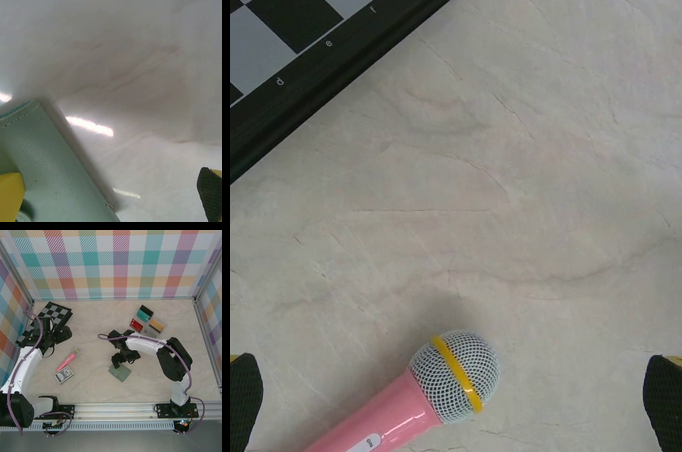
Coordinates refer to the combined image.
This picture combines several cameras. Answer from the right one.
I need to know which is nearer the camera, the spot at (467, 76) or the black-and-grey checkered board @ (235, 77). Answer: The black-and-grey checkered board @ (235, 77) is nearer the lens.
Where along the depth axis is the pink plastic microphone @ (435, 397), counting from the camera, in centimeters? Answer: I'd say 22 cm.
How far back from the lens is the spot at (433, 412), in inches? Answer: Roughly 9 in.
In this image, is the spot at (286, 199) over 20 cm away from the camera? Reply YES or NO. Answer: YES
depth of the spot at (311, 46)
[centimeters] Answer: Looks like 23 cm.
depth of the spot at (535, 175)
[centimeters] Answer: Depth: 32 cm.
